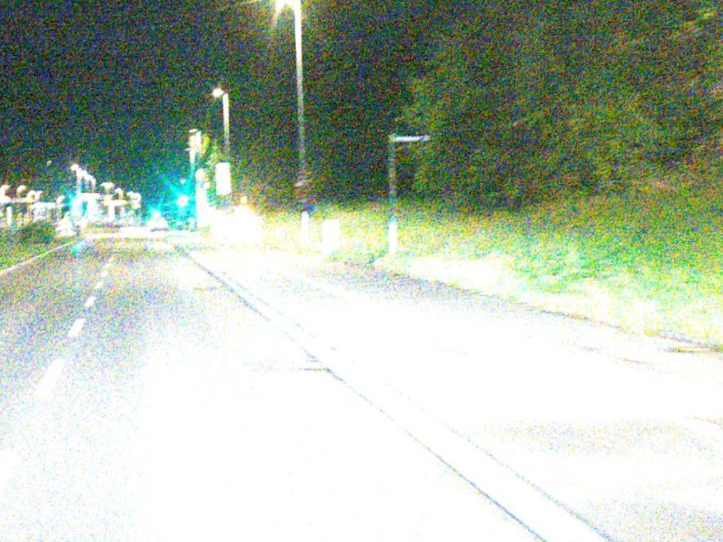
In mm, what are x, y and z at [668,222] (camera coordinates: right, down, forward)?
(4425, -683, 20654)

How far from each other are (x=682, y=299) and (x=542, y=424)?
6.27 meters

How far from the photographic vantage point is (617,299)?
1646 cm

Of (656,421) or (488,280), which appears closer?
(656,421)

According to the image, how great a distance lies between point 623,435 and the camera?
9.20 metres

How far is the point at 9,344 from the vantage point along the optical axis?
58.8 ft

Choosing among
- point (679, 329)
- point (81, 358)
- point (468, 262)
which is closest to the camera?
point (679, 329)

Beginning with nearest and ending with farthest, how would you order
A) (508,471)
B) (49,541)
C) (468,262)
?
(49,541)
(508,471)
(468,262)

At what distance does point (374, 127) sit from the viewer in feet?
236

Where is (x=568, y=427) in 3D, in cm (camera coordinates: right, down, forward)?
(138, 99, 958)

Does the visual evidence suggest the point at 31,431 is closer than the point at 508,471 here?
No

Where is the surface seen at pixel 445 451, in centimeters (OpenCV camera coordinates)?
(53, 110, 910)

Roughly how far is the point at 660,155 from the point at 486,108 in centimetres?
544

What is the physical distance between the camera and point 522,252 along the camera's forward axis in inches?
991

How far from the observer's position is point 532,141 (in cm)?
4103

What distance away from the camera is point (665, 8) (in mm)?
36326

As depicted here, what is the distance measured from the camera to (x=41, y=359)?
16079 millimetres

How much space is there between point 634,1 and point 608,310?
23451 millimetres

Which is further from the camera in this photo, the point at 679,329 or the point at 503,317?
the point at 503,317

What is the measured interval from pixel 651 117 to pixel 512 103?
13.6 feet

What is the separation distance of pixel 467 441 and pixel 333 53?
63958 millimetres

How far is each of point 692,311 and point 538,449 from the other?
644cm

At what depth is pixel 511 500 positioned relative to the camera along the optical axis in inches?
297
